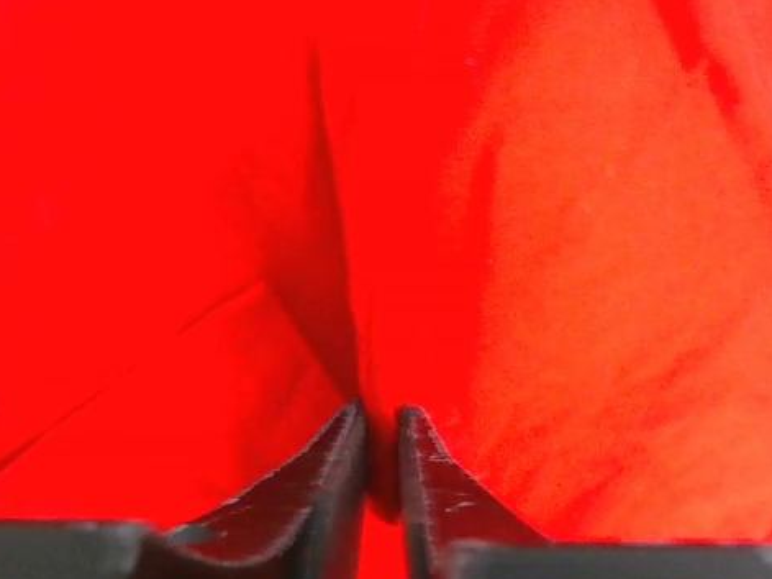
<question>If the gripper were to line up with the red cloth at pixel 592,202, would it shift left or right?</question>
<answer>From what I can see, right.</answer>
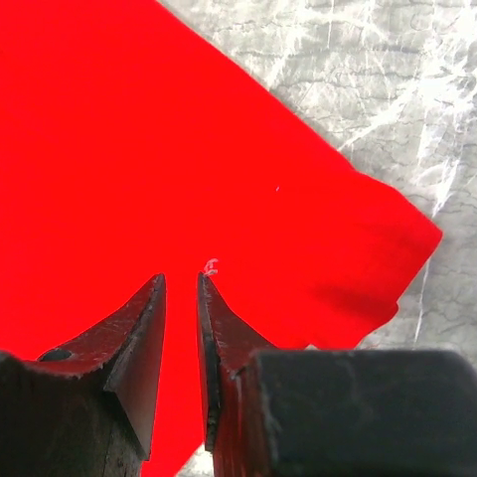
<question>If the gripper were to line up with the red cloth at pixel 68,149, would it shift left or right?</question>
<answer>From what I can see, left.</answer>
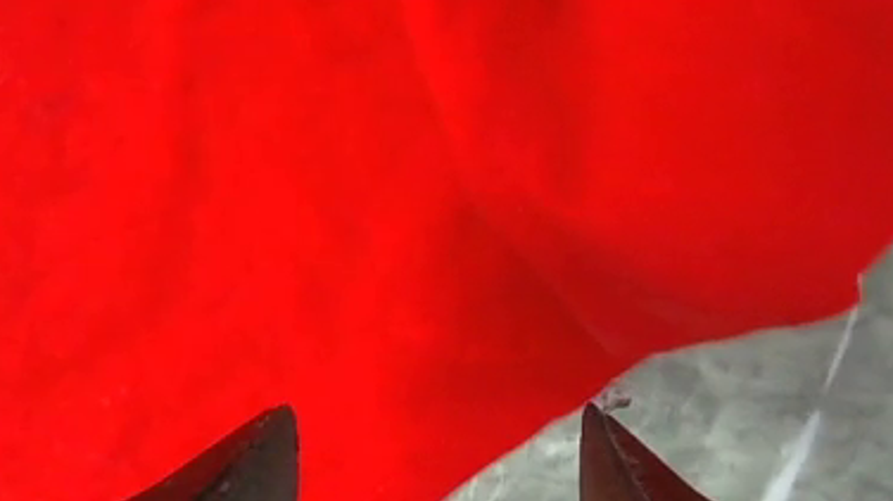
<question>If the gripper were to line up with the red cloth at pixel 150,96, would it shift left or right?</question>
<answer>From what I can see, left.</answer>
